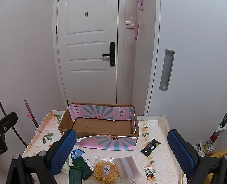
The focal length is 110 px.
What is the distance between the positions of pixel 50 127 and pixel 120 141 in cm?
39.7

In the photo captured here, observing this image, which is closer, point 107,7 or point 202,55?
point 202,55

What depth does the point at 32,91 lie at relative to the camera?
2.871 feet

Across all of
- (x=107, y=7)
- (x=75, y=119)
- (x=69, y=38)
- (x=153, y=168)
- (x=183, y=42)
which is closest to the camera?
(x=153, y=168)

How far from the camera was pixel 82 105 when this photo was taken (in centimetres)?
50.8

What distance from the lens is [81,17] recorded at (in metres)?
0.989

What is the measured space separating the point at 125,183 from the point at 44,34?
1.436 metres

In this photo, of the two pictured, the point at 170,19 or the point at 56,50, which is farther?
the point at 56,50

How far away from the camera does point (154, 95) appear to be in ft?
1.657

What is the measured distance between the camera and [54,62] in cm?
123.2

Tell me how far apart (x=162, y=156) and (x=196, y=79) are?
16.36 inches

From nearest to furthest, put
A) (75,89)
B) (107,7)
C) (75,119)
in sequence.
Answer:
1. (75,119)
2. (107,7)
3. (75,89)

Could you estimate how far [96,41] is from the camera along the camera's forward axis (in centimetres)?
112.5

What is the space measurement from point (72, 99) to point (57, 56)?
2.140 feet

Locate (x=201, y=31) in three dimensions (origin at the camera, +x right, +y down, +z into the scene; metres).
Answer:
(0.403, -0.298, 0.319)

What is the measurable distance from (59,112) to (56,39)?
102.8 centimetres

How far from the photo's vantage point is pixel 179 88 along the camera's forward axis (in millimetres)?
475

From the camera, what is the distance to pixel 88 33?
1.083m

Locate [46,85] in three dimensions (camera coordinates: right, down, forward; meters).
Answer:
(-0.806, -0.090, 1.117)

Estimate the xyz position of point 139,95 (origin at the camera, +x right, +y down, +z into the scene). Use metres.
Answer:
(0.182, 0.023, 0.741)

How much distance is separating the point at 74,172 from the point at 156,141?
0.363 meters

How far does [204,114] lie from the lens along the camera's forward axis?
548 millimetres
